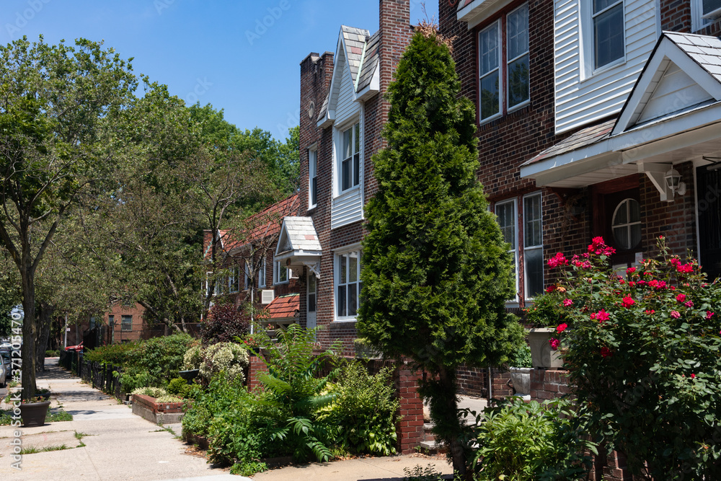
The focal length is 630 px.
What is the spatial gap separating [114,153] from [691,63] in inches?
709

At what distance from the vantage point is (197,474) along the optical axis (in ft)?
28.2

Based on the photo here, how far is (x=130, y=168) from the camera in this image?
24.7 m

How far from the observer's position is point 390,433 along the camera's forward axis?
9.34 metres

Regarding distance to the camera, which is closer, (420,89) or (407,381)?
(420,89)

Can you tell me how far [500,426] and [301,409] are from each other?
389 cm

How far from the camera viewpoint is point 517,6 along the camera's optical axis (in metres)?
12.5

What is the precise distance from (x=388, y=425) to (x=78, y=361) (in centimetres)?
2499

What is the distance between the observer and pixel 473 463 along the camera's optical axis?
20.9 feet

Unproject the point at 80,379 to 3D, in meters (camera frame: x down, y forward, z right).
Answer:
(6.22, 28.34, -12.53)

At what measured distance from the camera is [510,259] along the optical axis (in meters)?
6.79

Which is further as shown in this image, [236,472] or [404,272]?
[236,472]

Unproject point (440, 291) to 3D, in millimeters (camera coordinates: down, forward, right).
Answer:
(522, 6465, 813)

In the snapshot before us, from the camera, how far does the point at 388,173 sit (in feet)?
23.0

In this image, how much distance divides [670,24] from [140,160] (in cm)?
2321

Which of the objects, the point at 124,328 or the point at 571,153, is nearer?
the point at 571,153

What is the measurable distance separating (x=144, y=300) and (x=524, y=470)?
20.4 metres

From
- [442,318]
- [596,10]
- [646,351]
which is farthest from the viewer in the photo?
[596,10]

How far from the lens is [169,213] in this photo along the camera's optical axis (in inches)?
936

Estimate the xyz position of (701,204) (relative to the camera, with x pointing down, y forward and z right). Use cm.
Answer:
(-48, 838, 451)

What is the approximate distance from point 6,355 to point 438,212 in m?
31.0

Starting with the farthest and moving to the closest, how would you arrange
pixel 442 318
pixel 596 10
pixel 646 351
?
pixel 596 10 → pixel 442 318 → pixel 646 351

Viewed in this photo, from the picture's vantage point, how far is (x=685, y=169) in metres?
8.52
